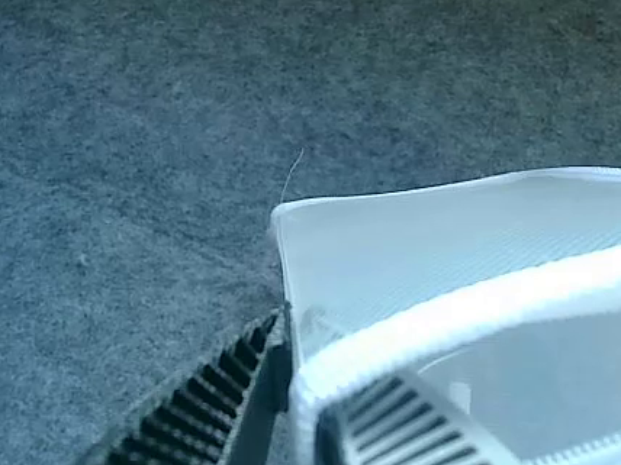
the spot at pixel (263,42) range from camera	15in
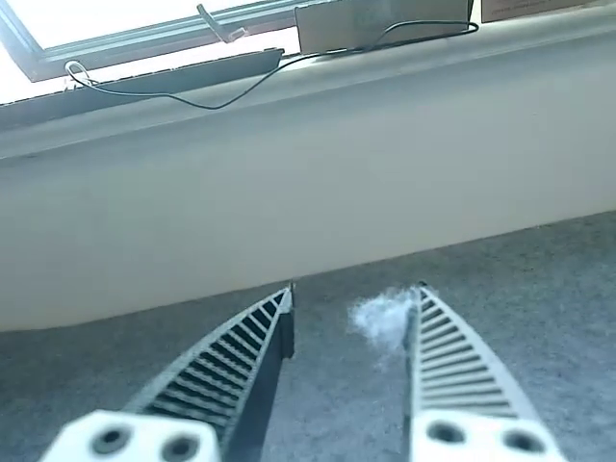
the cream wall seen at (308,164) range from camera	21in
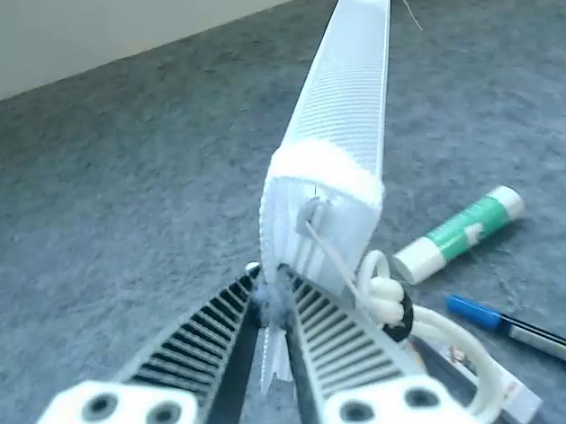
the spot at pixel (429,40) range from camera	14in
